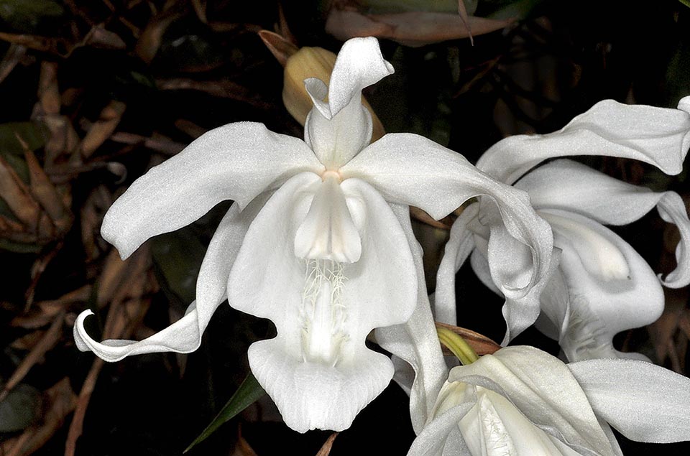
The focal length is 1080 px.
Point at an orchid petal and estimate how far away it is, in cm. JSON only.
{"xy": [323, 304], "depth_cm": 16.8}
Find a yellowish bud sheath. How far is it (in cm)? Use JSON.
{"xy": [313, 70], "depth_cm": 18.4}
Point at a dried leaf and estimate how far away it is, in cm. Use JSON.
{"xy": [407, 26], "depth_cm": 18.8}
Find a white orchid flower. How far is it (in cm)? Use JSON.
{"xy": [308, 239], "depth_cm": 16.4}
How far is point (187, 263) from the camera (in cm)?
20.2
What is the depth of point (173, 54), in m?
0.209
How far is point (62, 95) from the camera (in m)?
0.214
